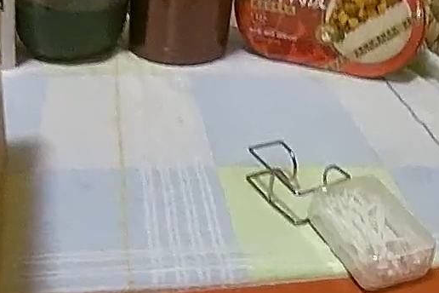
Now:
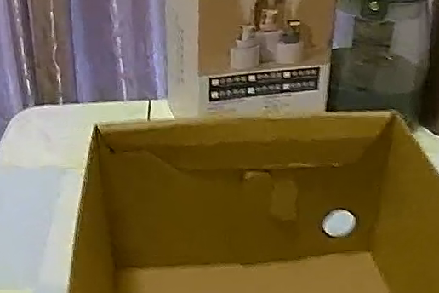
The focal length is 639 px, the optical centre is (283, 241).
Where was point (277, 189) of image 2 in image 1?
out of view
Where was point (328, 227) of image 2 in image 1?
out of view
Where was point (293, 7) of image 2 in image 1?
out of view
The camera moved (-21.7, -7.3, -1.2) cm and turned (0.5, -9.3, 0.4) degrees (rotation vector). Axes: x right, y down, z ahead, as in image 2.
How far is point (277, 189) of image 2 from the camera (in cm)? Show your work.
Match in image 1: out of view, so can't triangulate
Depth ~ 46.1 cm
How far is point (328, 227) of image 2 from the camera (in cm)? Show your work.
Match in image 1: out of view, so can't triangulate
Depth ~ 50.4 cm
